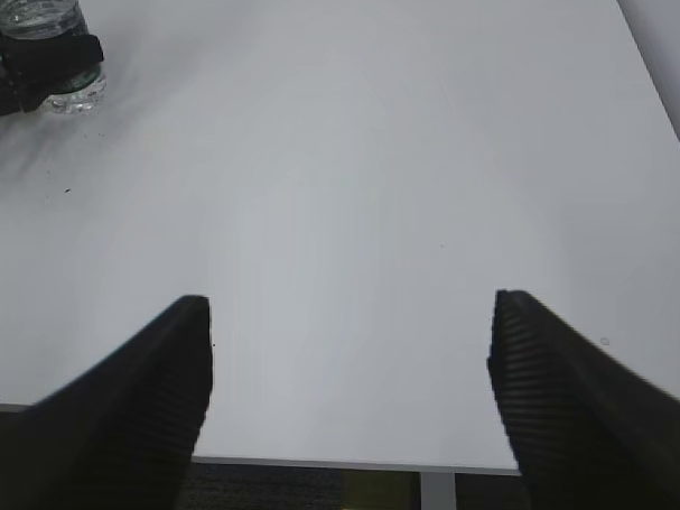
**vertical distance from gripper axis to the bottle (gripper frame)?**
Up 5.1 cm

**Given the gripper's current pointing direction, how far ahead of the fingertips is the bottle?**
Approx. 33.3 cm

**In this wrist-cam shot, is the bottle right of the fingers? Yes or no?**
No

